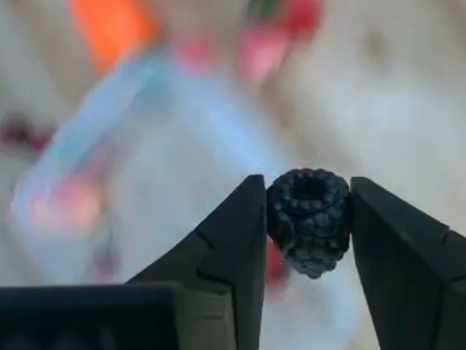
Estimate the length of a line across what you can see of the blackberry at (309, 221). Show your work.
Physical span ~ 2.6 cm
Opposite edges: (309, 168), (309, 277)
Apparent span = 277 - 168 = 109 px
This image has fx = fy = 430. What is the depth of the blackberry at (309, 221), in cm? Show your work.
Distance = focal length * physical span / apparent span = 430 * 2.6 / 109 = 10.3 cm
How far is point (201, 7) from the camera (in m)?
0.264
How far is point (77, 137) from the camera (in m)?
0.241
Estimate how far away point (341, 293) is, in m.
0.288
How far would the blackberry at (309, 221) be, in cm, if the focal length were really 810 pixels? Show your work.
Distance = focal length * physical span / apparent span = 810 * 2.6 / 109 = 19.3 cm
